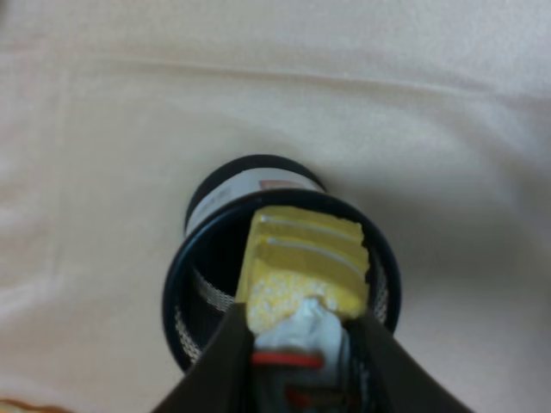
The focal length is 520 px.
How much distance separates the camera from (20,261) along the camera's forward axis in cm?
27.2

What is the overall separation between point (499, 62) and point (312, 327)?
238 millimetres

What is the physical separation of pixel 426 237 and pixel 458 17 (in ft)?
0.390

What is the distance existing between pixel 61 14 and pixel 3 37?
0.029 meters

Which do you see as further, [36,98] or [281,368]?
[36,98]

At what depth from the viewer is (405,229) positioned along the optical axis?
0.981ft

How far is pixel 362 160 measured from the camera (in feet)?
0.935

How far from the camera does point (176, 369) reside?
0.302 metres

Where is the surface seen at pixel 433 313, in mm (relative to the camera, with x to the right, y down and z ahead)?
(93, 64, 316)

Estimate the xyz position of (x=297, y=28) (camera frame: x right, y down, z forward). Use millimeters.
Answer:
(10, -89, 263)

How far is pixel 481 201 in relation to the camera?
0.301 metres

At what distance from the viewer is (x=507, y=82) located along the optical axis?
28.5cm

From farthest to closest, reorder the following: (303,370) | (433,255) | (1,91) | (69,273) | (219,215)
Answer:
(433,255)
(69,273)
(1,91)
(219,215)
(303,370)

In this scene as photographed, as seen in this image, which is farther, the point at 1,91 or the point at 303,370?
the point at 1,91

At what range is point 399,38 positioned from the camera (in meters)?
0.271

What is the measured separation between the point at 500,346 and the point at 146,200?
0.232 meters

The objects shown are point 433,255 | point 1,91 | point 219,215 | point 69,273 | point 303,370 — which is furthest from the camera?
point 433,255

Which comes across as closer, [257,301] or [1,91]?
[257,301]

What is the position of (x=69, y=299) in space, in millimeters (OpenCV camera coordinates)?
(-111, 49, 281)

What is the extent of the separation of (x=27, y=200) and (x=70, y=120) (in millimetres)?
46

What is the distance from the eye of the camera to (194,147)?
0.270m

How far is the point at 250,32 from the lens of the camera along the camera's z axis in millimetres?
260
